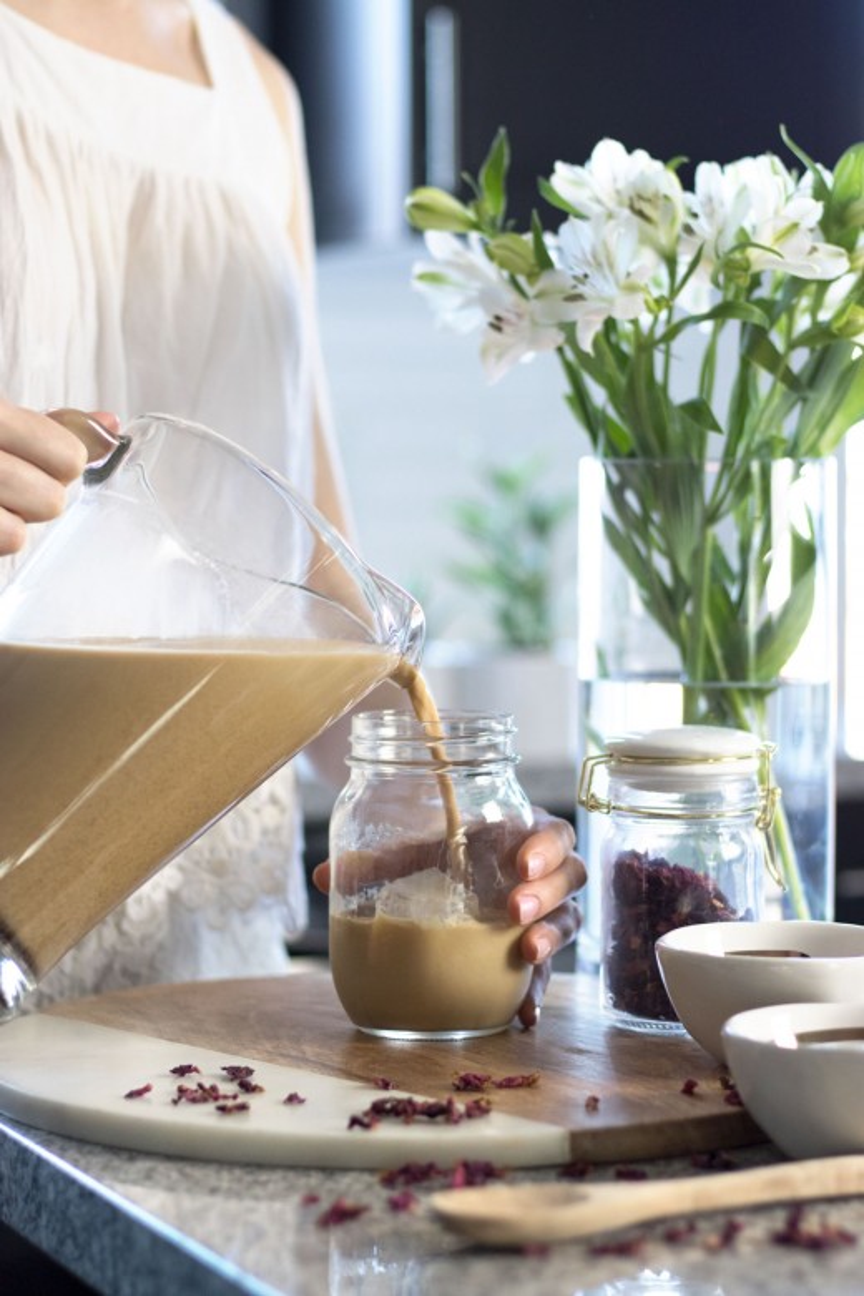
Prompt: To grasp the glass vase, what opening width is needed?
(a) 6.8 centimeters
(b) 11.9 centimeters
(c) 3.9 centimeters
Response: (b)

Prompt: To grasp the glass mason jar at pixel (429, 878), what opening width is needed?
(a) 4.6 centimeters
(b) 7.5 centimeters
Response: (b)

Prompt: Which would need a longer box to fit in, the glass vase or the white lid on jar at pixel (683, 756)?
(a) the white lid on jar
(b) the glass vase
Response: (b)

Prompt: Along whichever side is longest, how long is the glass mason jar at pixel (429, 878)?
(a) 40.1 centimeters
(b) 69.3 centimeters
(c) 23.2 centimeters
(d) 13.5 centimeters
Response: (d)

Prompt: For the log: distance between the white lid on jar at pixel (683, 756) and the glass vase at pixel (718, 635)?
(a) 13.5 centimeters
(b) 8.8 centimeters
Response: (a)

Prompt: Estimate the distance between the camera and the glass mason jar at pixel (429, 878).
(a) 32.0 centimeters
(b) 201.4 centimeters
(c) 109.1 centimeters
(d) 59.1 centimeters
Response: (c)

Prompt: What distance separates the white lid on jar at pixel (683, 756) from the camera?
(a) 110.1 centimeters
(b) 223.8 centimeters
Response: (a)

